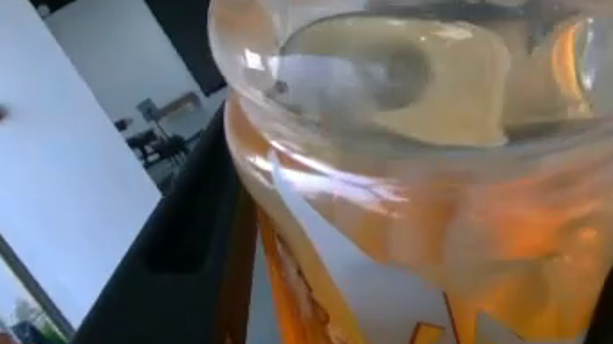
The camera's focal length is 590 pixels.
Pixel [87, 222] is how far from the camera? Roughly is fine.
3.1 metres.

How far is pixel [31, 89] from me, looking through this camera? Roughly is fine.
3.0 metres.

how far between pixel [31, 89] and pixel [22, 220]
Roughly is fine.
0.6 metres.

